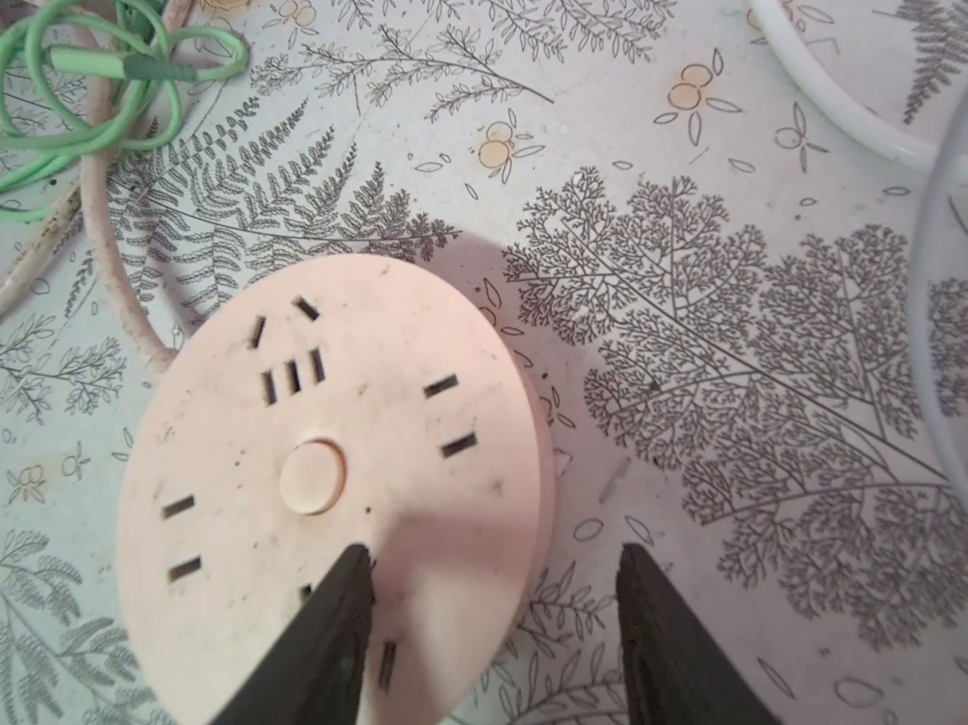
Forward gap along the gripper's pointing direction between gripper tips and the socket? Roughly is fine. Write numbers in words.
Twenty-one millimetres.
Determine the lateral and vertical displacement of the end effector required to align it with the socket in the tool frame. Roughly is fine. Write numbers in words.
Left thirty-two millimetres; up eighteen millimetres.
